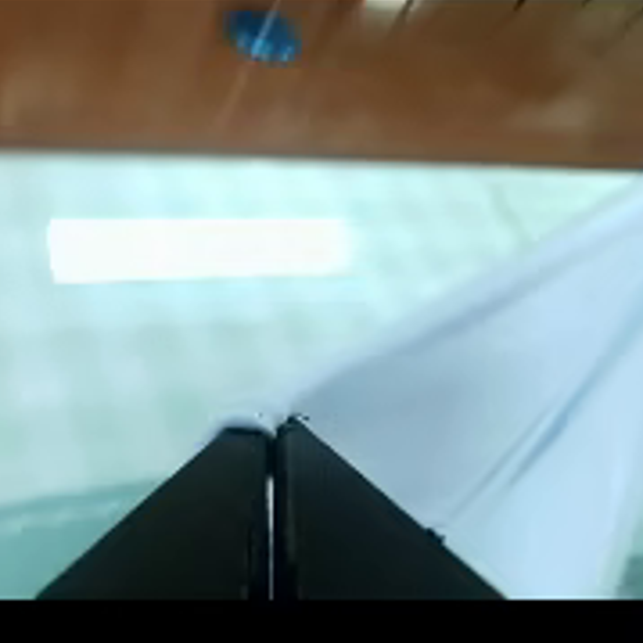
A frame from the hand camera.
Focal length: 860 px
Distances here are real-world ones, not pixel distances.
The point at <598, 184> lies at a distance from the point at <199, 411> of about 77.9 cm.
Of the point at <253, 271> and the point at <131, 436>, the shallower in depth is the point at <131, 436>.
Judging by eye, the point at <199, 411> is 75.0 cm from the camera.
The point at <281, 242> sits 91.5 cm from the camera.
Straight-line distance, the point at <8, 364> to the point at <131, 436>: 11.6 cm.
